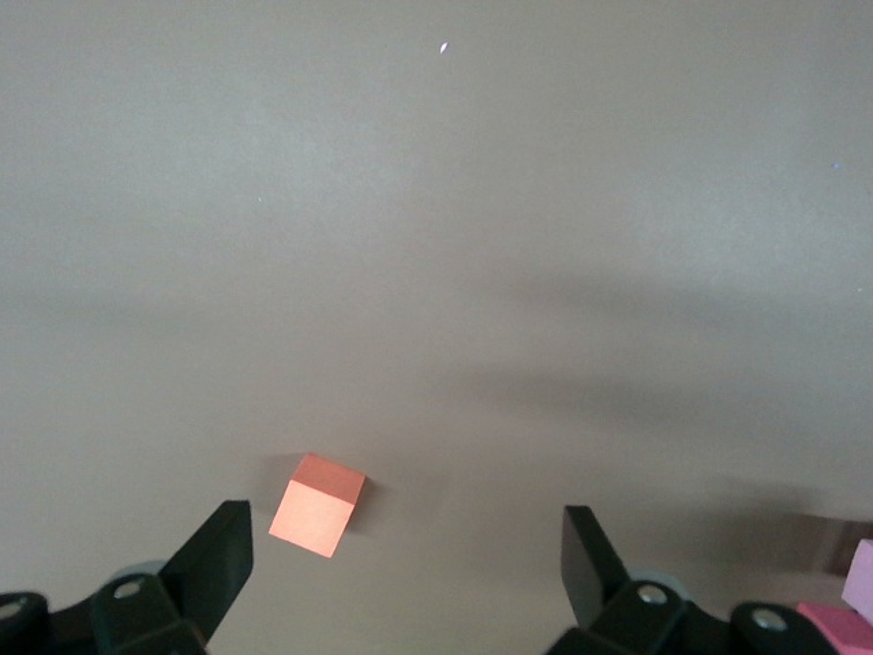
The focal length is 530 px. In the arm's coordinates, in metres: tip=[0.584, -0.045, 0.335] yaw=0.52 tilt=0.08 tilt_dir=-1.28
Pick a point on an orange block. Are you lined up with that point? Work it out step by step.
Orange block: pixel (322, 491)
Where the gripper would land: (436, 338)
Offset right in the image ≈ -0.106 m
Offset up in the image ≈ -0.131 m
Image right, in the arm's axes = (cos(yaw), sin(yaw)) = (cos(0.52), sin(0.52)) = (0.868, 0.497)
Image up, in the arm's axes = (-sin(yaw), cos(yaw)) = (-0.497, 0.868)
Move = offset right × image right + offset up × image up = -0.106 × (0.868, 0.497) + (-0.131) × (-0.497, 0.868) = (-0.027, -0.166) m
New position = tip + move = (0.584, -0.045) + (-0.027, -0.166) = (0.557, -0.211) m
Distance to move = √((-0.027)² + (-0.166)²) = 0.168 m
Lined up (within 0.02 m)? 0.168 ≥ 0.02, so no
